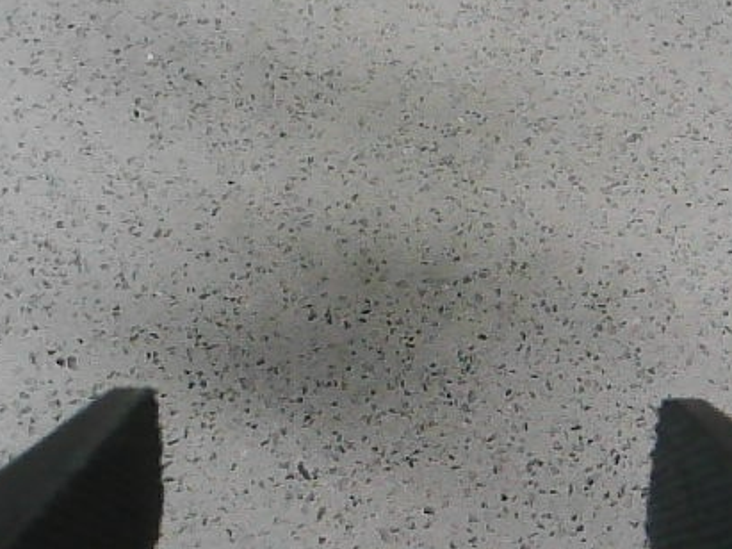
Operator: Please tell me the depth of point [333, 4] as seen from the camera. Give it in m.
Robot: 0.339 m
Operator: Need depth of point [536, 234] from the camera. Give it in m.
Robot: 0.304 m
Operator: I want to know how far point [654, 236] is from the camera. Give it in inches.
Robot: 11.9 in
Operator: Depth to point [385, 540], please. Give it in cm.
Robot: 26.8 cm
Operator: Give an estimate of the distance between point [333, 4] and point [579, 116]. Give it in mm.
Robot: 104 mm
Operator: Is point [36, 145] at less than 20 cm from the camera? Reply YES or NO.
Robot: NO
